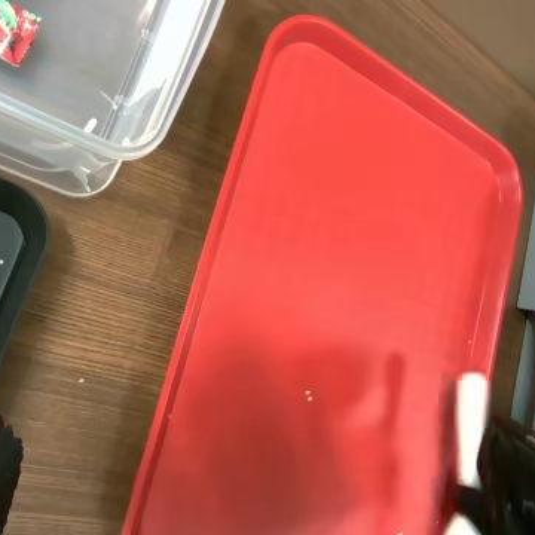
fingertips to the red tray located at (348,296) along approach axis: 26 cm
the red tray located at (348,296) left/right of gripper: right
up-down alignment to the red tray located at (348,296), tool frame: 11 cm down
